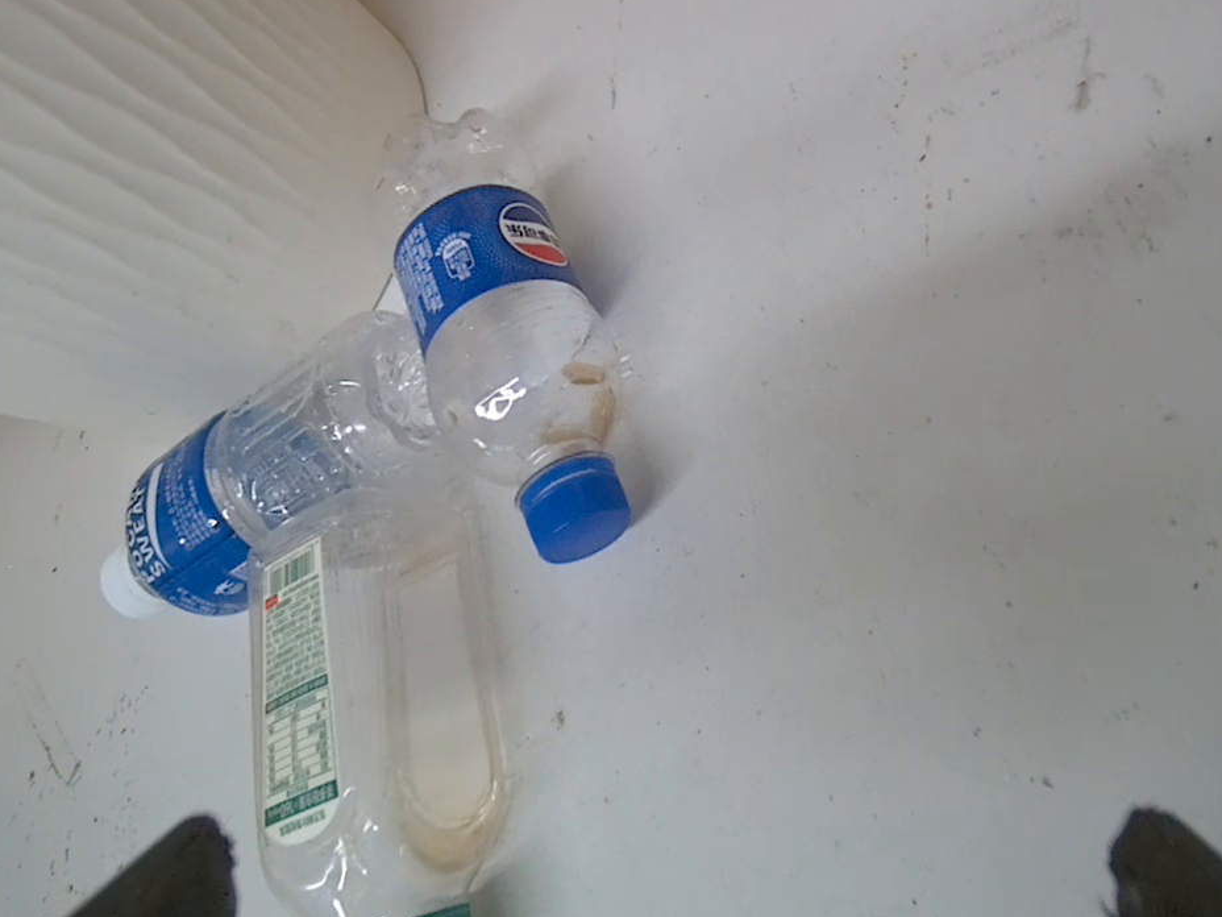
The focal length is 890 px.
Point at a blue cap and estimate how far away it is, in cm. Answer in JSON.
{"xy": [570, 501], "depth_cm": 25.9}
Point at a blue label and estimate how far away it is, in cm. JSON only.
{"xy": [482, 243], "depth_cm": 28.4}
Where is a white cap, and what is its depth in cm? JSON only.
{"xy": [123, 589], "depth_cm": 34.9}
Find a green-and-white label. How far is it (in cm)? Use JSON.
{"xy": [298, 797], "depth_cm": 24.8}
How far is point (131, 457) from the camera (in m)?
0.46
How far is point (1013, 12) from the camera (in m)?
0.27
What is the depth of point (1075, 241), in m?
0.24
